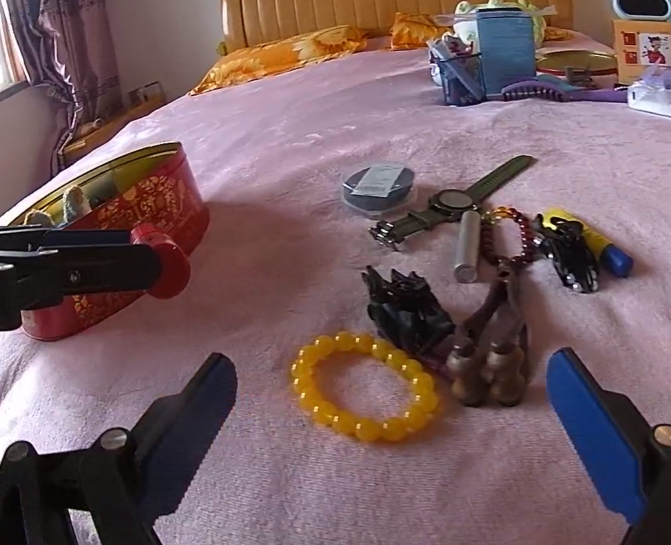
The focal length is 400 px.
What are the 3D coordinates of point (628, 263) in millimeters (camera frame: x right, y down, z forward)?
(197, -3, 215)

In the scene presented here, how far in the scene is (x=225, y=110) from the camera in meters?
1.021

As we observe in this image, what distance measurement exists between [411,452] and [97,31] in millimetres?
2939

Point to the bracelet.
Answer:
(363, 385)

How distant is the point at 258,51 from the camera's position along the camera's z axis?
1512 millimetres

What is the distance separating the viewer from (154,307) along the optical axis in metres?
0.295

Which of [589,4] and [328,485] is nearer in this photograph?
[328,485]

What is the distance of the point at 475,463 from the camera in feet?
0.477

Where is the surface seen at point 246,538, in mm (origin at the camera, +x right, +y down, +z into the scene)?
(-41, 111, 135)

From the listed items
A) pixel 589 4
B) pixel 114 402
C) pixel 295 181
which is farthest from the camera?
pixel 589 4

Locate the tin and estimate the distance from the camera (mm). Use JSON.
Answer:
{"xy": [127, 221], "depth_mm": 290}

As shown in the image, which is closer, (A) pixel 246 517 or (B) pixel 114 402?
(A) pixel 246 517

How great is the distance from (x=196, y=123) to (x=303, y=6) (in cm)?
117.1

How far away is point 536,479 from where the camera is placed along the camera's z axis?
0.130 meters

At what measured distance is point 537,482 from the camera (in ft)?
0.422

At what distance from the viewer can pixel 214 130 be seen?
80.3 centimetres

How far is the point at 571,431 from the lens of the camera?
3.44 inches

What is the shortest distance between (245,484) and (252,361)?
0.258 feet

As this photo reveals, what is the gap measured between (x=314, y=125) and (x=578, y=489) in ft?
2.064
